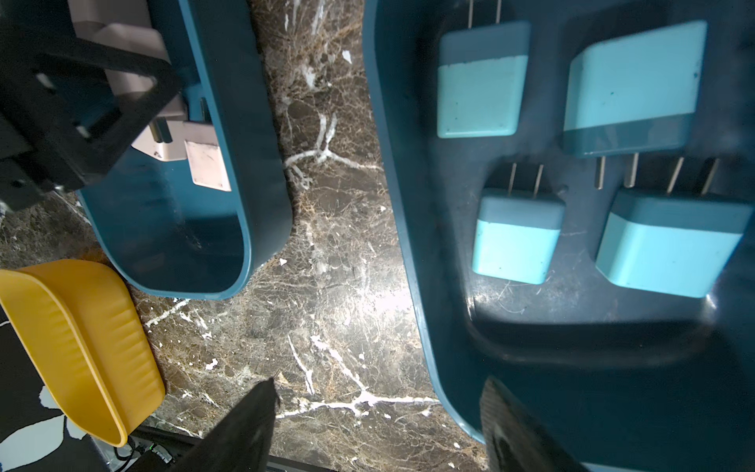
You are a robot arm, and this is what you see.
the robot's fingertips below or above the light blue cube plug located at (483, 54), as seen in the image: below
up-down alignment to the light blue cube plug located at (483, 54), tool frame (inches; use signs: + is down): -4.2
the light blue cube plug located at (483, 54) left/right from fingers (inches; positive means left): -2.0
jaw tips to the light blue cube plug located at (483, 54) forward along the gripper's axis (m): 0.090
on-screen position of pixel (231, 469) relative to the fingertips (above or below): below
